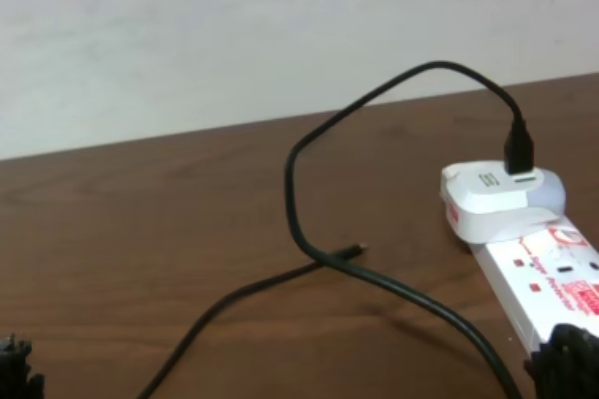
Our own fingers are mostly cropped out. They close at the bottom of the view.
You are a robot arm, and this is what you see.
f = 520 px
Which way, and how far, should the hand shift sideways to be centered on the socket @ x=569, y=281? Answer: 0.166 meters right
After going 0.11 meters forward, am I still short of the white adapter @ x=498, y=198? Return a boolean. Answer: true
State whether the white adapter @ x=498, y=198 appears left or right of the gripper. Answer: right
Along the approach direction, how far must the gripper still advance to reach the socket @ x=569, y=281? Answer: 0.171 meters
